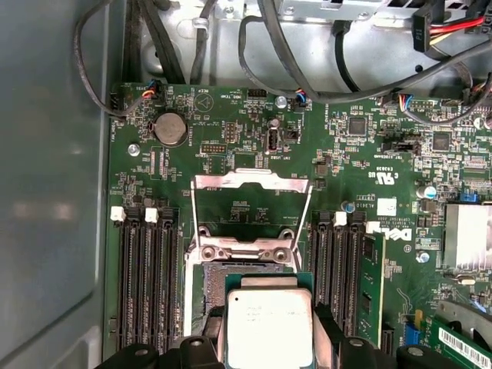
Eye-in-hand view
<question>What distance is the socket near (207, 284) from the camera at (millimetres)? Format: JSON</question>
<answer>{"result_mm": 195}</answer>
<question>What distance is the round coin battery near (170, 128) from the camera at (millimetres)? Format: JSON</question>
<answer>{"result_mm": 190}</answer>
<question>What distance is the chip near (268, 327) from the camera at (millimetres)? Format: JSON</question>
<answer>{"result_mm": 131}</answer>
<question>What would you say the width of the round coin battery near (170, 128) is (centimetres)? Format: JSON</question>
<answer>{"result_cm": 2.0}</answer>
